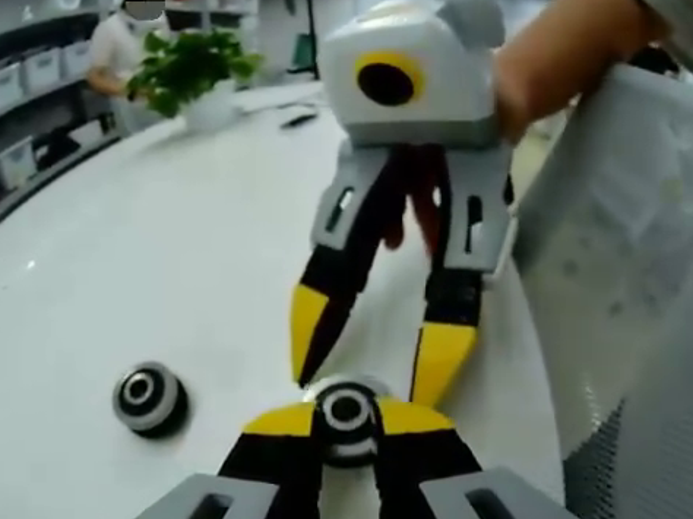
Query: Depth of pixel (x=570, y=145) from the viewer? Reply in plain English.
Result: Seen from the camera, pixel (x=570, y=145) lies at a depth of 19.9 cm.
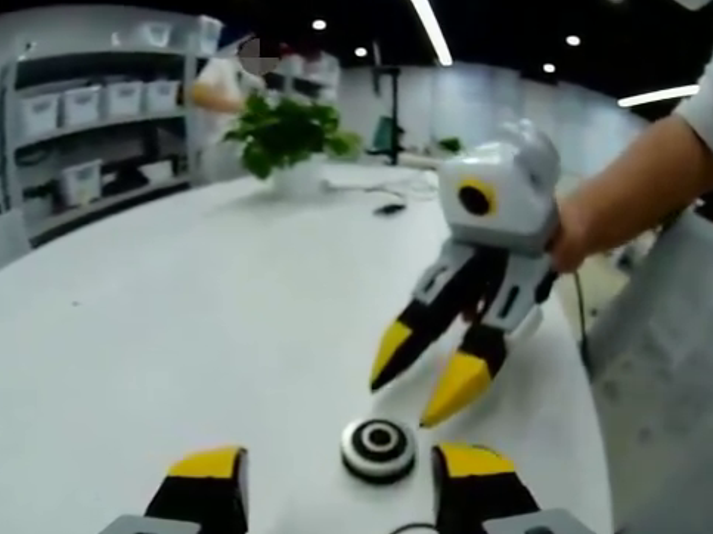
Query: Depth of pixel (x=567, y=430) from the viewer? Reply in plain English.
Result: Seen from the camera, pixel (x=567, y=430) lies at a depth of 17.0 cm.
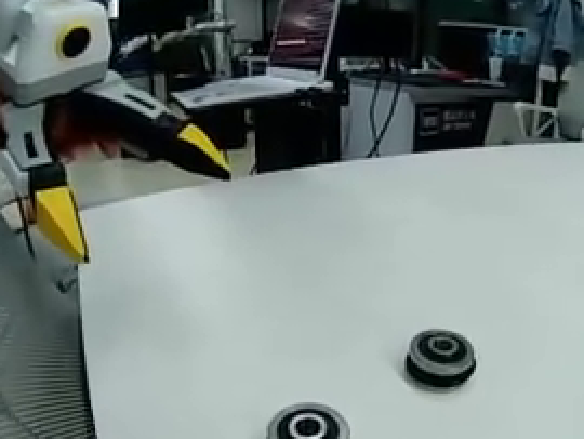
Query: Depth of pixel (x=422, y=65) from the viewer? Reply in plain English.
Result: Seen from the camera, pixel (x=422, y=65) lies at a depth of 288.4 cm.
